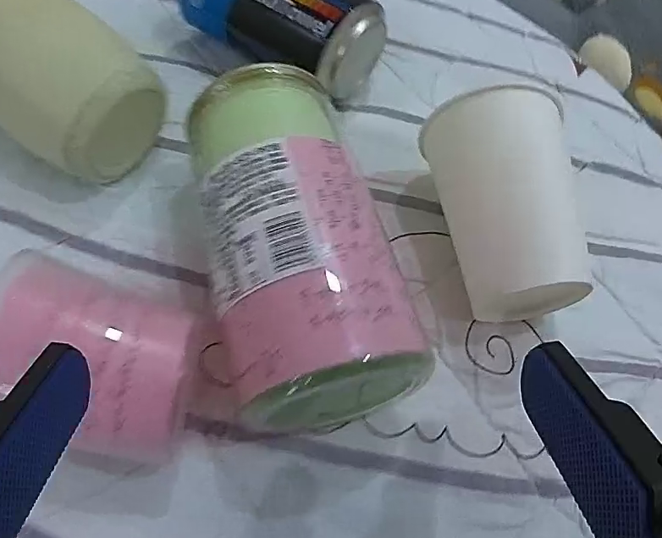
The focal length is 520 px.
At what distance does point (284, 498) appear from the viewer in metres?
0.18

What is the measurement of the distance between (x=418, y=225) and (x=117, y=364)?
0.499ft

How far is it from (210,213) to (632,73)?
0.71 meters

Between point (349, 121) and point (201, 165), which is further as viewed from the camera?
point (349, 121)

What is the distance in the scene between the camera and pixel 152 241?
223 millimetres

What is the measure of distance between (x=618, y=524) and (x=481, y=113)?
17.0cm

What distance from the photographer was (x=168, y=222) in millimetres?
229

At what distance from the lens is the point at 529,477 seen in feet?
0.62

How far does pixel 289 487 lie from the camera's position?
0.18 metres

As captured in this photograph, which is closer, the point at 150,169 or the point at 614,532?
the point at 614,532

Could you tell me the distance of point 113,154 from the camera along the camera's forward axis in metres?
0.22

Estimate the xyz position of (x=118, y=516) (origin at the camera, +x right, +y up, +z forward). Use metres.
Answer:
(-0.075, -0.092, 0.164)

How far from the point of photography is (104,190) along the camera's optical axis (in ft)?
0.76

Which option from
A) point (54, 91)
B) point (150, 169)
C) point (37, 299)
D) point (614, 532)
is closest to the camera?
point (614, 532)

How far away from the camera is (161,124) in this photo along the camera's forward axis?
0.24m

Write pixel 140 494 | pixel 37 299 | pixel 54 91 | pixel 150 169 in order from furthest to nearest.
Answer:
pixel 150 169 → pixel 54 91 → pixel 140 494 → pixel 37 299

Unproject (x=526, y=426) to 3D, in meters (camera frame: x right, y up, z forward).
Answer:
(0.081, -0.067, 0.201)

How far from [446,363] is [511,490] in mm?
61

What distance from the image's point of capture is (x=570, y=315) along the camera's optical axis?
229 mm

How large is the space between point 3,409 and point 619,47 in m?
0.81

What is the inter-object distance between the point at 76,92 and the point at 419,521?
21.7 cm

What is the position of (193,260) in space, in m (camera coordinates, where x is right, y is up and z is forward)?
(-0.059, 0.003, 0.222)

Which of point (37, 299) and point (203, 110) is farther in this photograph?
point (203, 110)
